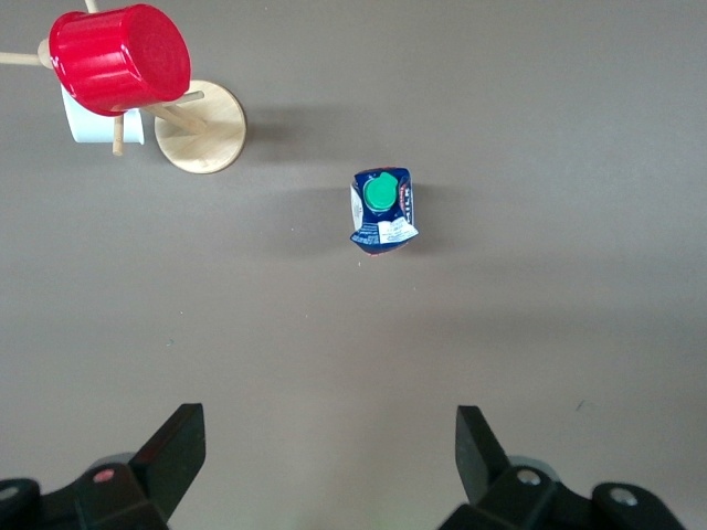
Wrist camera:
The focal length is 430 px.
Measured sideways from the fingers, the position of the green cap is 3.3 centimetres right.
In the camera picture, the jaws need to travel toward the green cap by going up.
